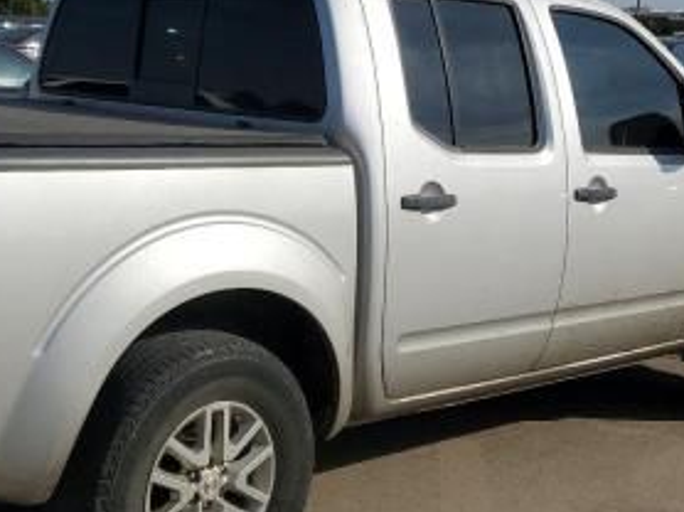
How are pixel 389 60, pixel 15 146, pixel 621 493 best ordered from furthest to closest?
pixel 621 493 > pixel 389 60 > pixel 15 146

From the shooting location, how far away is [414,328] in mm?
4307

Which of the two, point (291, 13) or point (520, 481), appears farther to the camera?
point (520, 481)

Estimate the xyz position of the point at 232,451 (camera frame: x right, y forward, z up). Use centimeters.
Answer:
(-31, 373, -55)

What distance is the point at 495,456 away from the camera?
5407mm

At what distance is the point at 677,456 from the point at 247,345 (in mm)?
2551

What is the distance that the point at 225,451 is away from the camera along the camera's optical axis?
3.71m

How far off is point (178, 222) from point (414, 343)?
43.8 inches

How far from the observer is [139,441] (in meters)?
3.43

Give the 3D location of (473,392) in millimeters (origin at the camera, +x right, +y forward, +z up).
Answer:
(452, 4691, -474)

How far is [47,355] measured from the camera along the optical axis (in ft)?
10.6

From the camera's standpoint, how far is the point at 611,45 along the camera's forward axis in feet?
17.2

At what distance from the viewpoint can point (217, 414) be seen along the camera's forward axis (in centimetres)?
368

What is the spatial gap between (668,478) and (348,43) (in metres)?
2.26

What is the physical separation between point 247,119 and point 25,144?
129 cm

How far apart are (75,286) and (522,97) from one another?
2.07 m

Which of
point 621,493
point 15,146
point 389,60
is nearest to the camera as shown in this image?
point 15,146

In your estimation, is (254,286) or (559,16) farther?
(559,16)

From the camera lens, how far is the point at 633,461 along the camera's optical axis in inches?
216

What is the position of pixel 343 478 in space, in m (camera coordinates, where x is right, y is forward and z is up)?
(0.00, 5.03, -0.84)

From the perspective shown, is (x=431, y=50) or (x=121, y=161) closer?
(x=121, y=161)

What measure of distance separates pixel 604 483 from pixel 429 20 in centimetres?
193

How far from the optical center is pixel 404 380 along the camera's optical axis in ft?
14.3
